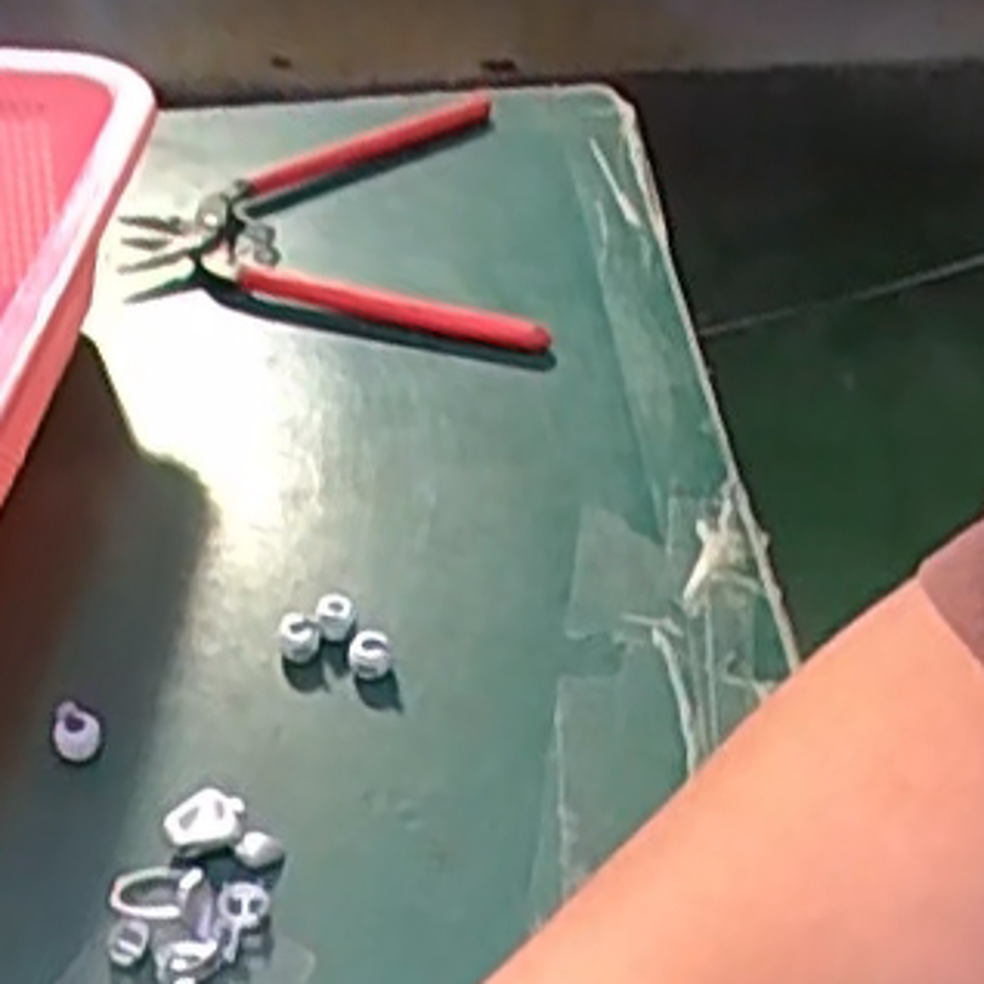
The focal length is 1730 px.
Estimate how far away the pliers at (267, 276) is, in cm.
55.8
